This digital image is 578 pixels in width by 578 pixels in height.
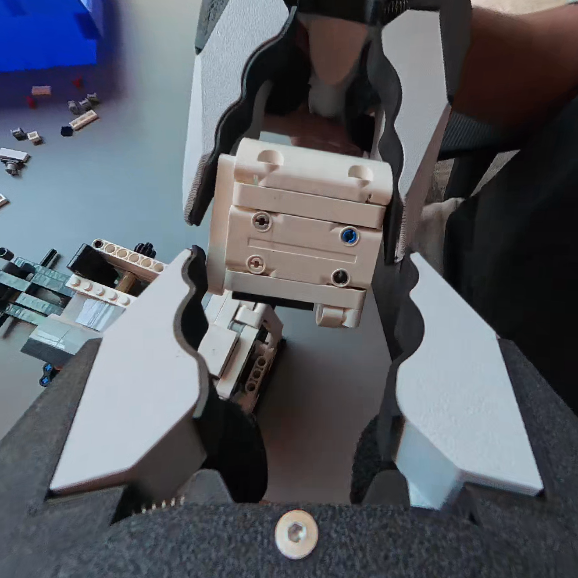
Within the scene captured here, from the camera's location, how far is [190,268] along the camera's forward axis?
0.395ft

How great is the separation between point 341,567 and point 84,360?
70 millimetres

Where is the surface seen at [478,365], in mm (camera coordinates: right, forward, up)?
(45, 81, -18)

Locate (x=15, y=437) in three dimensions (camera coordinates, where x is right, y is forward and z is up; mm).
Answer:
(-51, 68, -28)

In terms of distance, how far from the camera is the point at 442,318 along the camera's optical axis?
9.6 cm

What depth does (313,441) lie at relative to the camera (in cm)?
23.1

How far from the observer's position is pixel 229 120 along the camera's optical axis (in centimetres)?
13.2

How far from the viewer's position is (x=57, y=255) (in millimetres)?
281

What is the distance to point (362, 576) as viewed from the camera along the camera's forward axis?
0.045m

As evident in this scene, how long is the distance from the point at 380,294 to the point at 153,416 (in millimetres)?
234

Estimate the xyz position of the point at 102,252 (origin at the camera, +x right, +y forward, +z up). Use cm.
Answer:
(-10.8, 21.0, 2.1)

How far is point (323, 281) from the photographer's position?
0.434ft

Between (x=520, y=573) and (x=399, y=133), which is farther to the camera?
(x=399, y=133)

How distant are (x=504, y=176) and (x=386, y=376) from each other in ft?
0.778

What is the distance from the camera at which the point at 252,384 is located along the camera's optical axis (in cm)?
21.6

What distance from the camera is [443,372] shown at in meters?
0.079

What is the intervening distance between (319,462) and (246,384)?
72 millimetres

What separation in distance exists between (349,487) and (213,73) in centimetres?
23.2

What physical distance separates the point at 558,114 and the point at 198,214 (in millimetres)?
339
